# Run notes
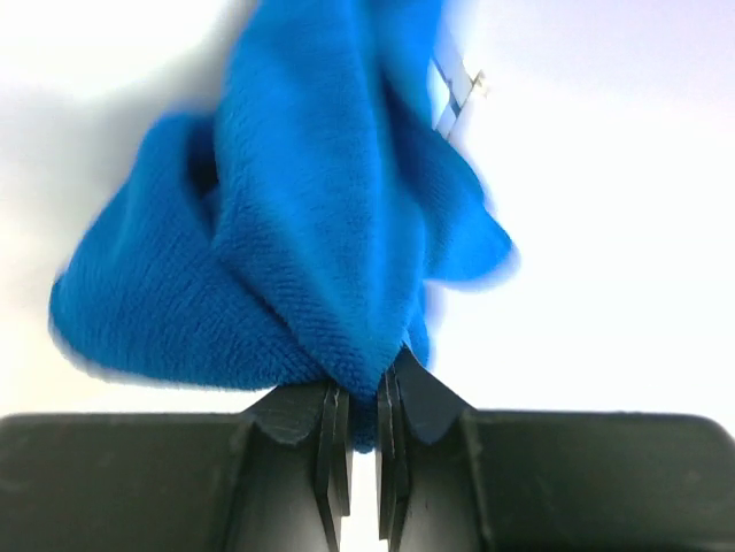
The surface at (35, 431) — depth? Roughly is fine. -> 3 centimeters
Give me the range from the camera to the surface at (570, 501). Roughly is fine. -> 3 centimeters
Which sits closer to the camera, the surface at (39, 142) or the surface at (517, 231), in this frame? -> the surface at (39, 142)
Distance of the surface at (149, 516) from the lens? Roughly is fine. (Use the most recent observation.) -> 3 centimeters
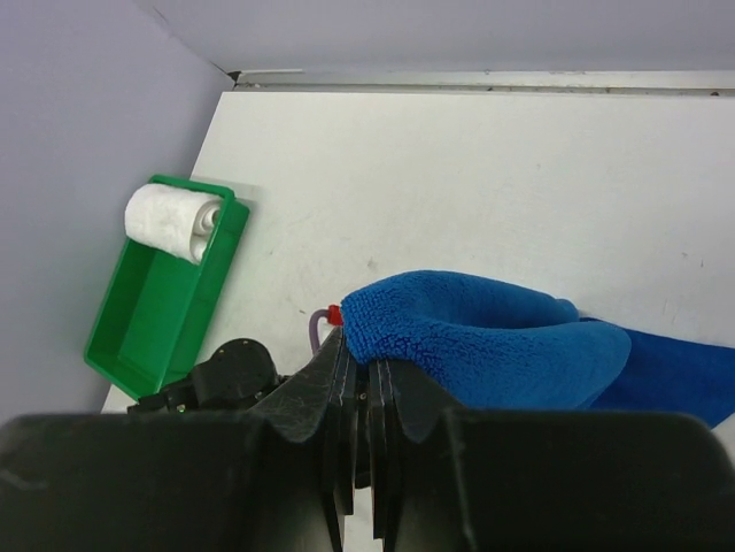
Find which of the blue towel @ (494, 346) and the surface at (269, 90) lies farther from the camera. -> the surface at (269, 90)
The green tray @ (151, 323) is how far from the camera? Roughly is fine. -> 83 centimeters
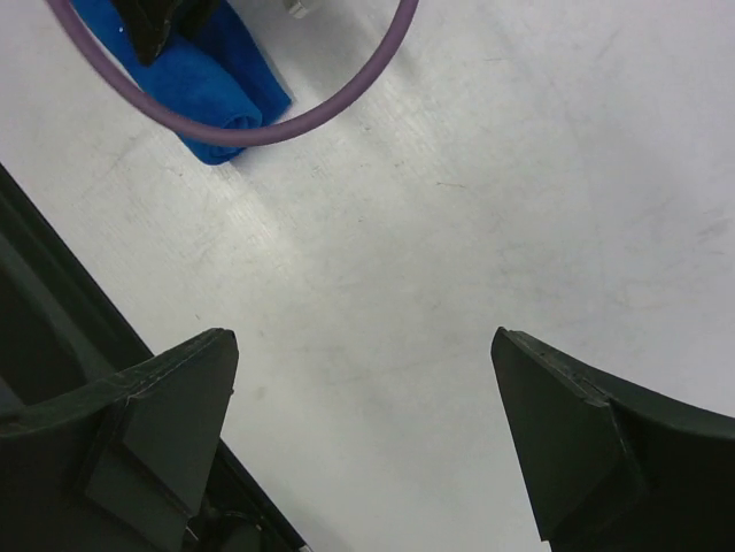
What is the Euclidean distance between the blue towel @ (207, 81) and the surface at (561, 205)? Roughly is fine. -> 29 centimeters
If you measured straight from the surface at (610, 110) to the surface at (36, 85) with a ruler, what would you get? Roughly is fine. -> 46 centimeters
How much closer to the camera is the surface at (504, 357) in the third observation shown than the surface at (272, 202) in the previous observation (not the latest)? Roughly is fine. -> 60 centimeters
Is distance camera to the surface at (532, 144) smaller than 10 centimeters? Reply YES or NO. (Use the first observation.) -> NO
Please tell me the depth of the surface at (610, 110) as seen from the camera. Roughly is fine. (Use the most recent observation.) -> 34 centimeters
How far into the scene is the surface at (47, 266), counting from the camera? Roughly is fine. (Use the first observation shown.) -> 14 centimeters
